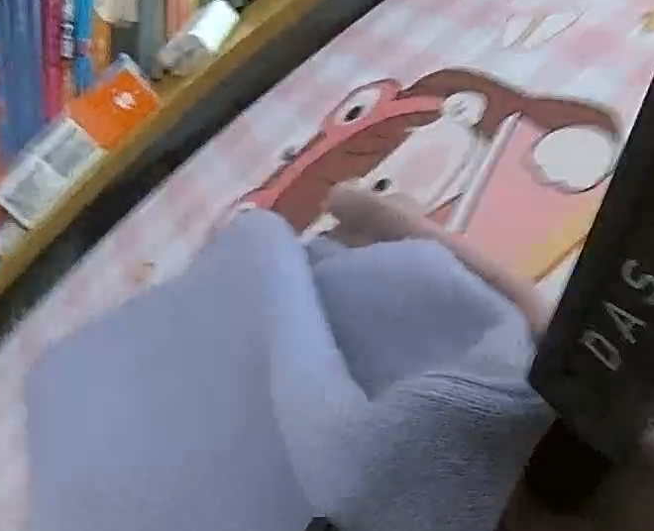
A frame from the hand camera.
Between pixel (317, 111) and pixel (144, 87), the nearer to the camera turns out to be pixel (317, 111).
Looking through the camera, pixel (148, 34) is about 58.4 centimeters away.
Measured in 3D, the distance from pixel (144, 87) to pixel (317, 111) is 16.3 centimeters.
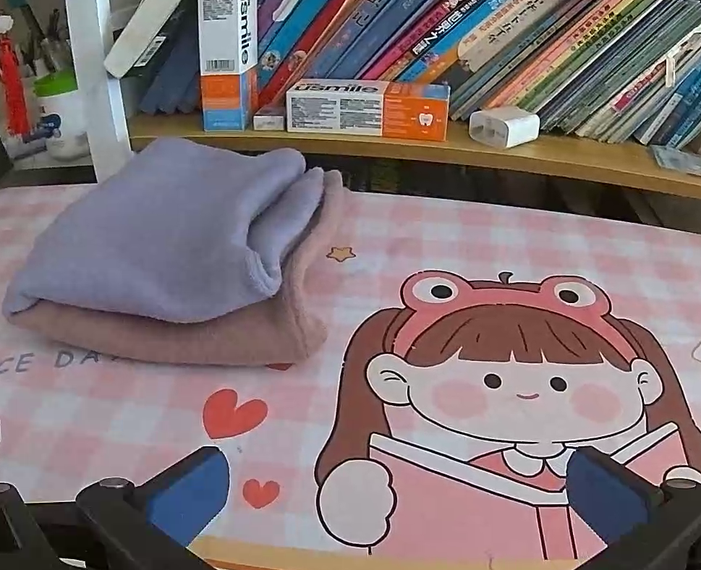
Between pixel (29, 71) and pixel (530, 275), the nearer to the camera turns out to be pixel (530, 275).
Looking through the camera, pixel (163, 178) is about 38.6 centimeters away.
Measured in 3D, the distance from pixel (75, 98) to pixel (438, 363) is 50.9 centimeters.
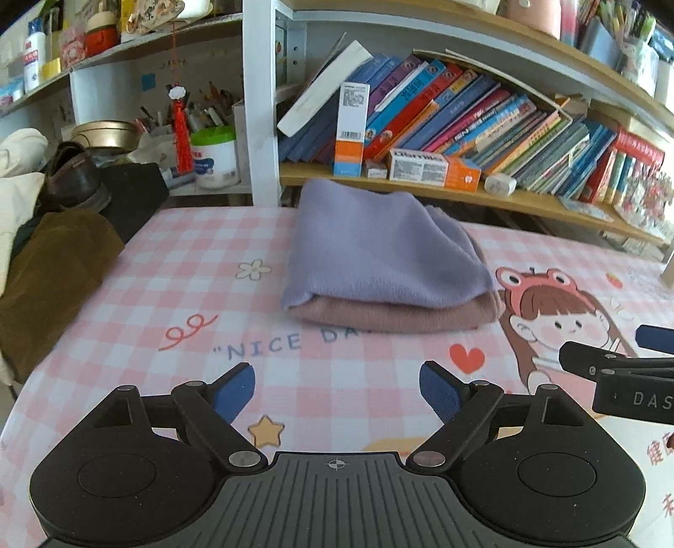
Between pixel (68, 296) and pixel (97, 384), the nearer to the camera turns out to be pixel (97, 384).
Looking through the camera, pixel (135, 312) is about 27.7 centimeters away.
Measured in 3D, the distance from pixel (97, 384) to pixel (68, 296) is 12.0 centimeters.
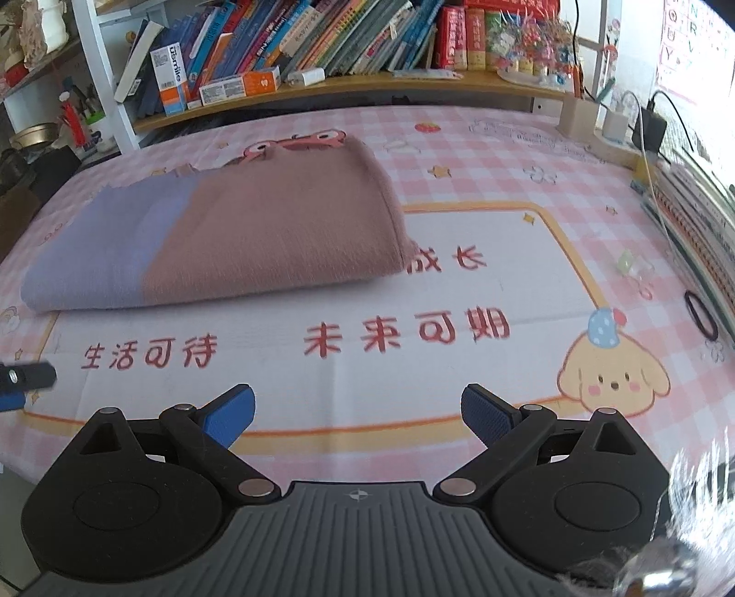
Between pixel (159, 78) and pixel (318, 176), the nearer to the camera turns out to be pixel (318, 176).
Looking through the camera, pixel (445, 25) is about 44.7 centimeters away.
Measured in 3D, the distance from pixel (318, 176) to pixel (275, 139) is 20.9 centimeters.
